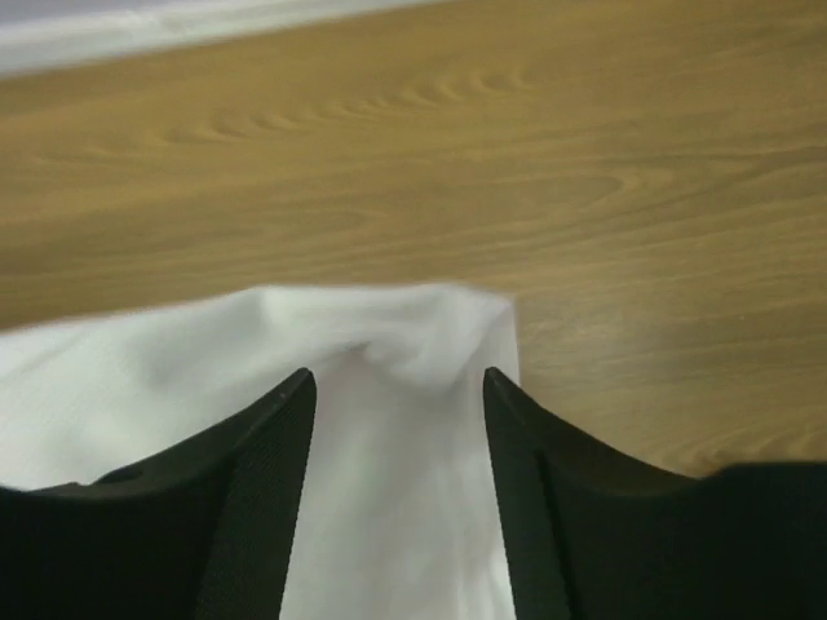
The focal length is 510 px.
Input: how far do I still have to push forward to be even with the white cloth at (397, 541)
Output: 9 mm
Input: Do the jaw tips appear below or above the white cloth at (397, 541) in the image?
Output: above
